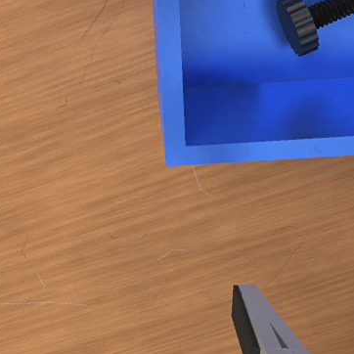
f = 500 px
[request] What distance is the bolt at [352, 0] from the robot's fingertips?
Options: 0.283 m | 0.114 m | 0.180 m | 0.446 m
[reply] 0.114 m
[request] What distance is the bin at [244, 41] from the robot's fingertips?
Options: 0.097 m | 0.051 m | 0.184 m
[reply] 0.097 m
